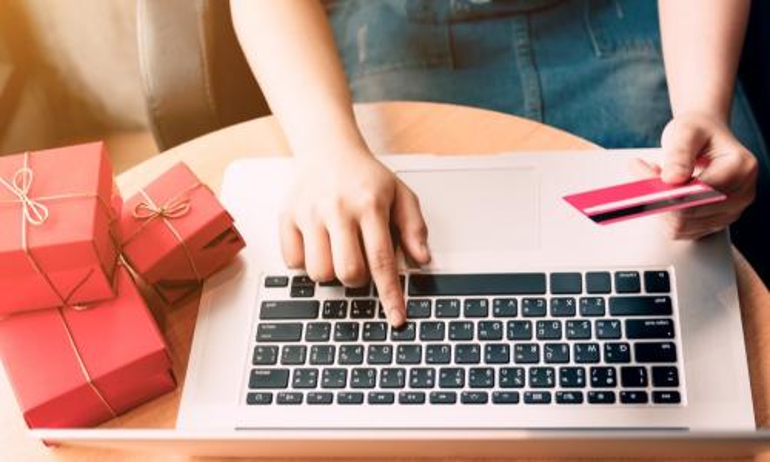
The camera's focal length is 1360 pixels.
Input: Length of the spacebar key at column 476, row 284?
1) 0.08 meters
2) 0.19 meters
3) 0.13 meters
4) 0.29 meters
Output: 1)
Input: How wide is the gift box at column 177, row 233, so I know how far to open the claw?
1) 0.12 meters
2) 0.07 meters
3) 0.04 meters
4) 0.20 meters
Output: 2)
Input: how long the pink credit card at column 641, row 199 in real life
1) 0.05 meters
2) 0.09 meters
3) 0.03 meters
4) 0.02 meters
Output: 2)
